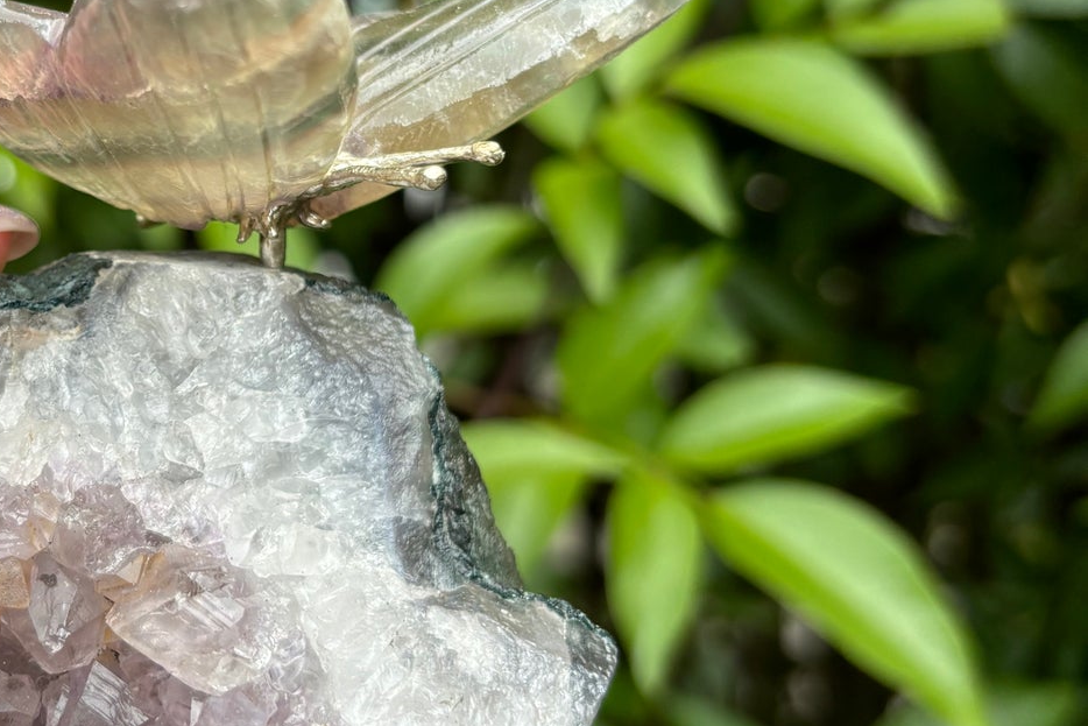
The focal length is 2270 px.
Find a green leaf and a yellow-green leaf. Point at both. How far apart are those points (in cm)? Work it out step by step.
Green leaf: at (850, 586), depth ≈ 37.1 cm
Yellow-green leaf: at (817, 111), depth ≈ 39.4 cm
Offset in the image plane ≈ 7.9 cm
Depth offset = 39.4 - 37.1 = 2.3 cm
Straight-line distance = √(offset in the image plane² + depth offset²) = √(7.9² + 2.3²) = 8.2 cm
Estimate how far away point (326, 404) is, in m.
0.334
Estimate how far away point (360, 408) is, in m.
0.335
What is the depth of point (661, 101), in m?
0.426
